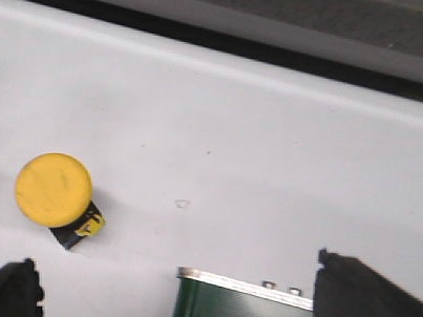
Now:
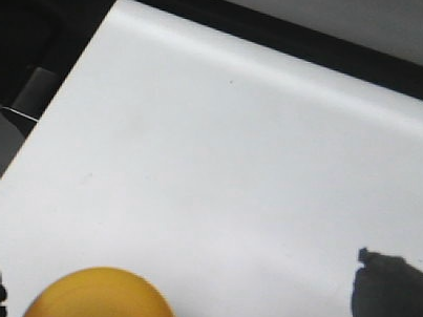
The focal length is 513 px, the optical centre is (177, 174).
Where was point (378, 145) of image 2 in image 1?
[80, 49]
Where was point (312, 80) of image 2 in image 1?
[41, 14]
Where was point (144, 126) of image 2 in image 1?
out of view
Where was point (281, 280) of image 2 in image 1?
[26, 130]
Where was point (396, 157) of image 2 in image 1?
[90, 55]
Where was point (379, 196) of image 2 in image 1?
[81, 78]
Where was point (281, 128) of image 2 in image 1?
[23, 45]
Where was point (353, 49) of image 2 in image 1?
out of view
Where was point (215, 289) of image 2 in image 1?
out of view
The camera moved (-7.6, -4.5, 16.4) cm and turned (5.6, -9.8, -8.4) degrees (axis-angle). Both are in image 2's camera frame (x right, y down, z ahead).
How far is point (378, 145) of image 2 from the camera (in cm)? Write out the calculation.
In image 1: (80, 49)
Lens distortion: small
With the camera's turn undone = (80, 49) rotated by (-5.6, 9.8, 8.4) degrees = (185, 96)
Disparity in x = 185 - 378 = -193 px
Pixels from centre = 185 - 177 = 8 px
Depth = (focal length · move right - pixels from centre · move ahead) / disparity = (513 · (-7.6) - 8 · 16.4) / (-193) = (-3898.8 - 131.2) / (-193) = -4030 / (-193) = 20.9 cm
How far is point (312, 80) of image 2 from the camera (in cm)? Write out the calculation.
In image 1: (41, 14)
Lens distortion: small
With the camera's turn undone = (41, 14) rotated by (-5.6, 9.8, 8.4) degrees = (153, 60)
Disparity in x = 153 - 312 = -159 px
Pixels from centre = 153 - 177 = -24 px
Depth = (focal length · move right - pixels from centre · move ahead) / disparity = (513 · (-7.6) - (-24) · 16.4) / (-159) = (-3898.8 - (-393.6)) / (-159) = -3505.2 / (-159) = 22.0 cm
